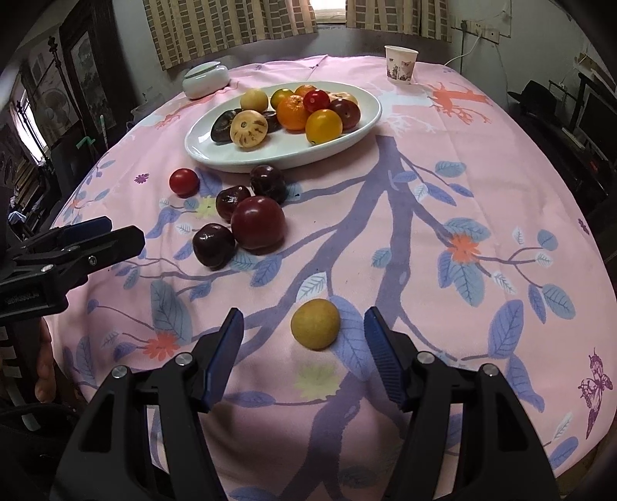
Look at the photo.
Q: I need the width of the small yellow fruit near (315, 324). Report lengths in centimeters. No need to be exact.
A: 3 centimeters.
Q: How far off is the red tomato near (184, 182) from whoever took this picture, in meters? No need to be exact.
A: 0.22 meters.
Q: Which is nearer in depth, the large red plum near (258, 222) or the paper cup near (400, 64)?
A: The large red plum.
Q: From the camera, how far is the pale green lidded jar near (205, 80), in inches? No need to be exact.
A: 18 inches.
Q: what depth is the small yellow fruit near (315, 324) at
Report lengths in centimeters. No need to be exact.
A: 12 centimeters.
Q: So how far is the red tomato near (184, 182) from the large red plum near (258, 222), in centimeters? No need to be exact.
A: 13 centimeters.
